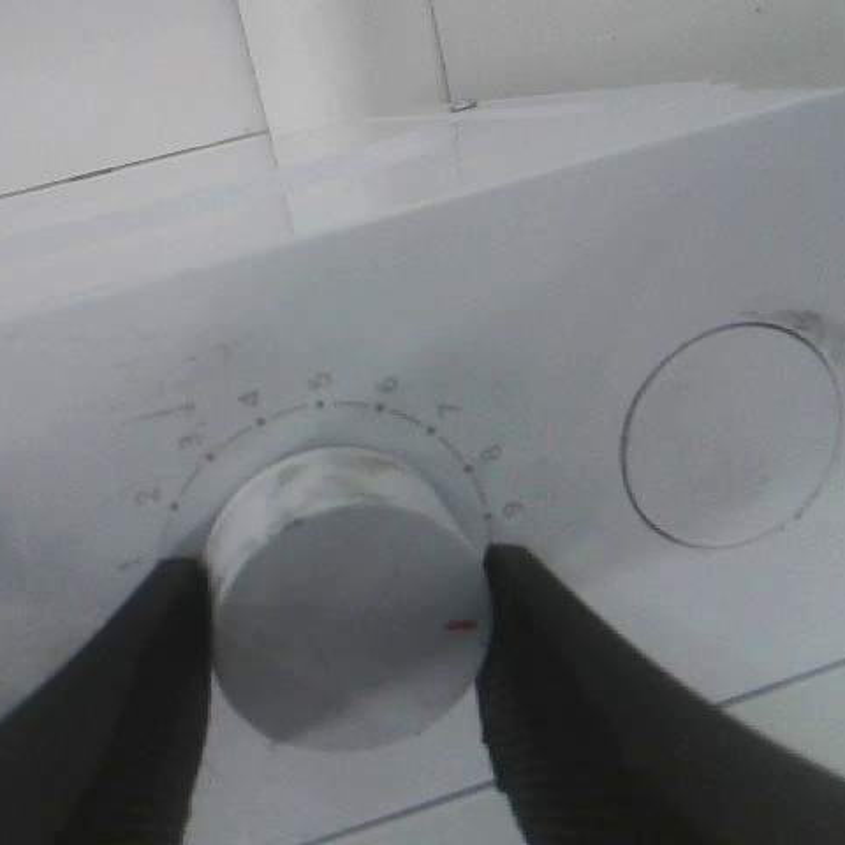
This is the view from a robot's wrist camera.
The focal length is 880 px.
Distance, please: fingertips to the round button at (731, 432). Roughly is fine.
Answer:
Approximately 65 mm
